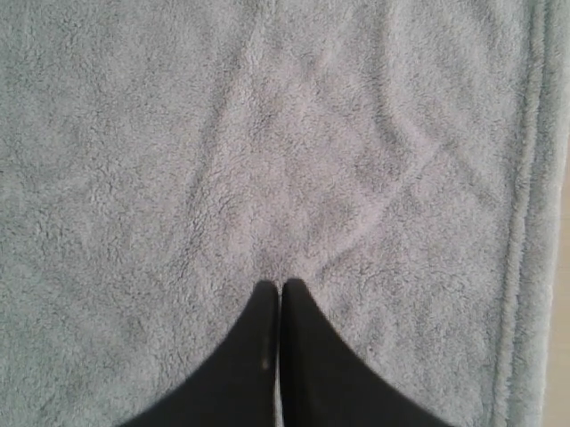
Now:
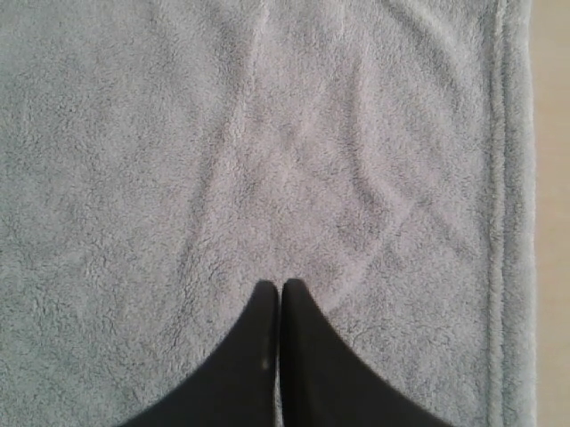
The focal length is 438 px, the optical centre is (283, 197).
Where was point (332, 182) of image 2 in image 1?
[353, 119]
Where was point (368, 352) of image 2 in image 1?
[379, 295]
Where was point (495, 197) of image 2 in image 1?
[525, 142]
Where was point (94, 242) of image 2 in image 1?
[100, 167]
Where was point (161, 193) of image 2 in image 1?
[171, 120]
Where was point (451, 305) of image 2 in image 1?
[468, 252]
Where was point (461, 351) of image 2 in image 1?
[475, 299]
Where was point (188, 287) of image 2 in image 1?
[197, 220]
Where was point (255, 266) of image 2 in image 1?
[267, 202]
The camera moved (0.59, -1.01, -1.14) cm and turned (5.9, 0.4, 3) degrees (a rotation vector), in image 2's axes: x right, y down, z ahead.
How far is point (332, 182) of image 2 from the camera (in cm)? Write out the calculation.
Match in image 1: (353, 119)
Lens distortion: small
With the camera's turn undone = (353, 119) rotated by (-5.9, -0.4, -3) degrees = (346, 161)
Disparity in y = 161 - 182 = -21 px
Pixels from centre = 161 - 197 = -36 px
Depth = (focal length * move down - pixels from centre * move ahead) / disparity = (438 * (-1.01) - (-36) * (-1.14)) / (-21) = (-442.38 - 41.04) / (-21) = -483.42 / (-21) = 23.0 cm
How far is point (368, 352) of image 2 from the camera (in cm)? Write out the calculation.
Match in image 1: (379, 295)
Lens distortion: small
With the camera's turn undone = (379, 295) rotated by (-5.9, -0.4, -3) degrees = (385, 338)
Disparity in x = 385 - 368 = 17 px
Pixels from centre = 385 - 283 = 102 px
Depth = (focal length * move right - pixels from centre * move ahead) / disparity = (438 * 0.59 - 102 * (-1.14)) / 17 = (258.42 - (-116.28)) / 17 = 374.7 / 17 = 22.0 cm
